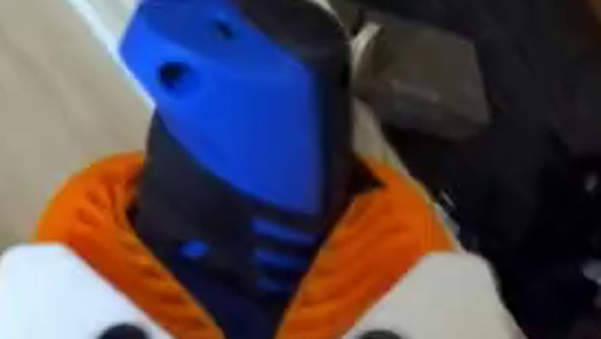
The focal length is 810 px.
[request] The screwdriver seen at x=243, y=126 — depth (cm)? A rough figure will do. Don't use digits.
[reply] Fifteen centimetres.
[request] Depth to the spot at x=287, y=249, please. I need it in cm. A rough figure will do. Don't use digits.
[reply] Seventeen centimetres.
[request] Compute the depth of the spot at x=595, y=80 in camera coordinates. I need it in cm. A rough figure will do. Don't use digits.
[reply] Three hundred thirty-six centimetres.
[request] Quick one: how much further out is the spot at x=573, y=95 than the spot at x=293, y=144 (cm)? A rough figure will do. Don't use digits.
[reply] Three hundred centimetres.
